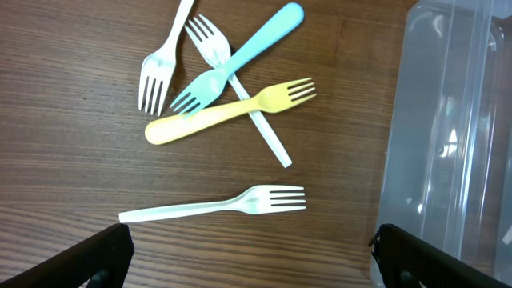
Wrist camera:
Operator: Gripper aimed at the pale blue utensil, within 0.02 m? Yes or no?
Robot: no
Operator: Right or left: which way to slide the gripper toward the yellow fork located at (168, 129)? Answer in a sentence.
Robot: Relative to my fingers, the yellow fork located at (168, 129) is on my left.
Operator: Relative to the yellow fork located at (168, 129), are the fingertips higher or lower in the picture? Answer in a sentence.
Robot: In the picture, the fingertips appear lower than the yellow fork located at (168, 129).
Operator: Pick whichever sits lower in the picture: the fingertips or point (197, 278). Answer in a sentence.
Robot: Point (197, 278) is lower in the picture.
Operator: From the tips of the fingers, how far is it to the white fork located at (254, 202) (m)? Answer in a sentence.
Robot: The separation between the fingertips and the white fork located at (254, 202) measures 0.147 m.
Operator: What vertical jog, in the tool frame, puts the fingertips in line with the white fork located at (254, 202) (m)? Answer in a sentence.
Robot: The up/down offset of the white fork located at (254, 202) from the tool axis, in the gripper's frame, is 0.082 m down.
